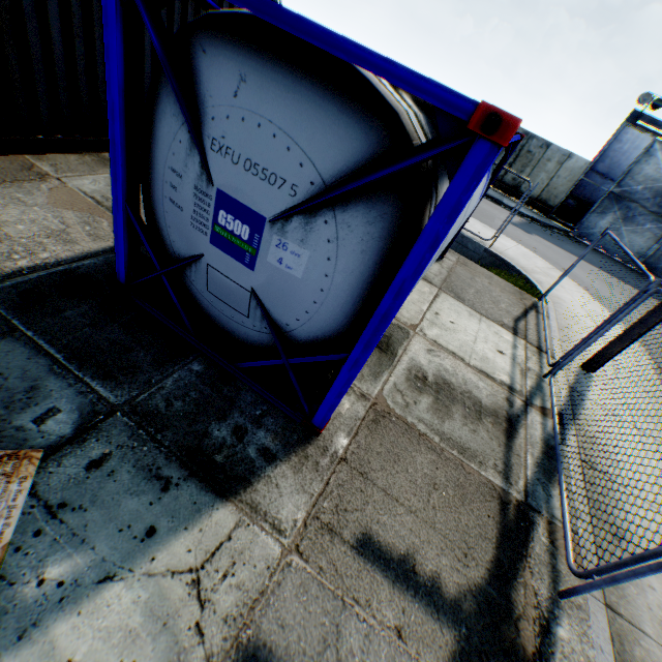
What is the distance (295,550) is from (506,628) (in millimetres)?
1915

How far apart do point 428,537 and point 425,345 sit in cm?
294

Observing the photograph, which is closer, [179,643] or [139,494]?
[179,643]

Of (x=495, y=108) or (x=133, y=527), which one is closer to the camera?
(x=495, y=108)

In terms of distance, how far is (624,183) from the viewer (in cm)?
1864

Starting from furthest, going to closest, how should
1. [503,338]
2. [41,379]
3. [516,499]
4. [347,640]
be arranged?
[503,338] → [516,499] → [41,379] → [347,640]

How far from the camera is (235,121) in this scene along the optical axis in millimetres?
2383

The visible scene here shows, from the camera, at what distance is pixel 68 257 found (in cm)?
403

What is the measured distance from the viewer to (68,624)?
1.95 m

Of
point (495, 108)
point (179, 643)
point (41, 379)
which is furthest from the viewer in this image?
point (41, 379)

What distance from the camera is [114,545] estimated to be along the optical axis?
2270mm

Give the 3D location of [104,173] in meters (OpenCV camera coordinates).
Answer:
(-3.91, -2.73, 5.73)

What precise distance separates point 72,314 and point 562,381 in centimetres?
765

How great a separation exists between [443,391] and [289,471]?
2.63m

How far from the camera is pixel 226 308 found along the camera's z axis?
331cm

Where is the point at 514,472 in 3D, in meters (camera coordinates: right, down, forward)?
(2.28, 1.75, 4.11)

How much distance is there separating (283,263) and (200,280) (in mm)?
1104

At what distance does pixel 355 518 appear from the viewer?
299 centimetres

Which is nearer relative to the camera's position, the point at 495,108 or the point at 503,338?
the point at 495,108

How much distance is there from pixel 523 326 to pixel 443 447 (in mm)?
4796

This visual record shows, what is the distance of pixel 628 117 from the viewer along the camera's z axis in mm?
17641

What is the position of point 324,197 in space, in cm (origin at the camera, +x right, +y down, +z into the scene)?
(-5, -91, 226)

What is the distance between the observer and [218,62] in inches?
92.0
